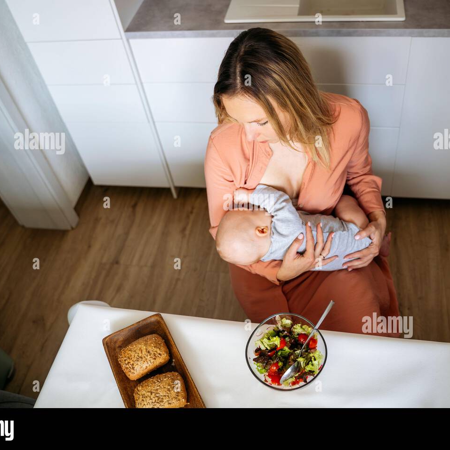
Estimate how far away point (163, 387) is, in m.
1.024
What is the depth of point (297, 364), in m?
1.006
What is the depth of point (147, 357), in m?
1.072
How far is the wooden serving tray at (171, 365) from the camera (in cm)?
109.4
